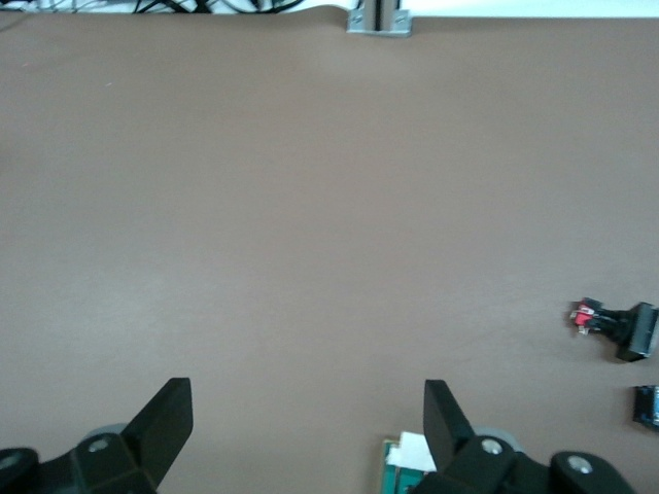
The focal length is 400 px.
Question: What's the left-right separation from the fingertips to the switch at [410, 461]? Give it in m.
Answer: It comes to 0.073 m to the right.

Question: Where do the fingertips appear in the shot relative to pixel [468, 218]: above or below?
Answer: In the shot, the fingertips are below pixel [468, 218].

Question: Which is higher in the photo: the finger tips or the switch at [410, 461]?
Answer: In the photo, the finger tips appear higher than the switch at [410, 461].

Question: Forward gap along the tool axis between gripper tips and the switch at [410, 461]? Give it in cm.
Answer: 14.6 cm from the fingertips.

